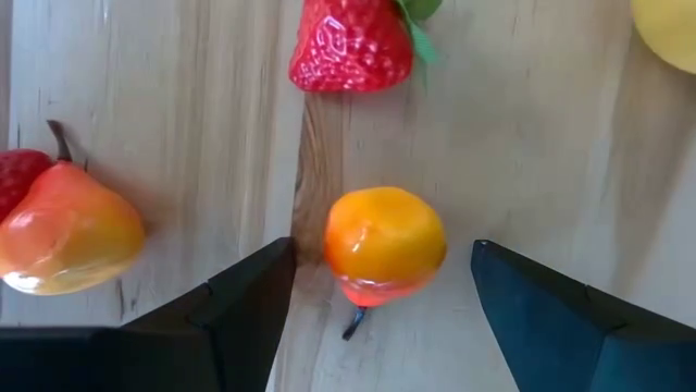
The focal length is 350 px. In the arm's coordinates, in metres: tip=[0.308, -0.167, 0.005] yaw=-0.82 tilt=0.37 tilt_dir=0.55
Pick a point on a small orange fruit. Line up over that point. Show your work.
Small orange fruit: at (385, 244)
Going straight down, the gripper lands at: (382, 260)
Offset right in the image ≈ -0.005 m
Offset up in the image ≈ 0.008 m
Image right, in the arm's axes = (cos(yaw), sin(yaw)) = (cos(-0.82), sin(-0.82)) = (0.682, -0.731)
Image up, in the arm's axes = (-sin(yaw), cos(yaw)) = (0.731, 0.682)
Move = offset right × image right + offset up × image up = -0.005 × (0.682, -0.731) + 0.008 × (0.731, 0.682) = (0.002, 0.009) m
Goal = tip + move = (0.308, -0.167) + (0.002, 0.009) = (0.310, -0.158) m
Distance to move = √(0.002² + 0.009²) = 0.009 m
Lined up before moving (within 0.02 m)? 0.009 < 0.02, so yes
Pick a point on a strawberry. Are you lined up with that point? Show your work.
Strawberry: at (351, 48)
Going straight down, the gripper lands at: (382, 260)
Offset right in the image ≈ -0.012 m
Offset up in the image ≈ 0.051 m
Image right, in the arm's axes = (cos(yaw), sin(yaw)) = (cos(-0.82), sin(-0.82)) = (0.682, -0.731)
Image up, in the arm's axes = (-sin(yaw), cos(yaw)) = (0.731, 0.682)
Move = offset right × image right + offset up × image up = -0.012 × (0.682, -0.731) + 0.051 × (0.731, 0.682) = (0.029, 0.044) m
Goal = tip + move = (0.308, -0.167) + (0.029, 0.044) = (0.337, -0.123) m
Distance to move = √(0.029² + 0.044²) = 0.053 m
Lined up (within 0.02 m)? 0.053 ≥ 0.02, so no
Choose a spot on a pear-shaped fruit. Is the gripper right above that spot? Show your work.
Pear-shaped fruit: at (67, 237)
Going straight down, the gripper lands at: (382, 260)
Offset right in the image ≈ -0.077 m
Offset up in the image ≈ 0.010 m
Image right, in the arm's axes = (cos(yaw), sin(yaw)) = (cos(-0.82), sin(-0.82)) = (0.682, -0.731)
Image up, in the arm's axes = (-sin(yaw), cos(yaw)) = (0.731, 0.682)
Move = offset right × image right + offset up × image up = -0.077 × (0.682, -0.731) + 0.010 × (0.731, 0.682) = (-0.045, 0.063) m
Goal = tip + move = (0.308, -0.167) + (-0.045, 0.063) = (0.263, -0.104) m
Distance to move = √((-0.045)² + 0.063²) = 0.077 m
Lined up (within 0.02 m)? 0.077 ≥ 0.02, so no
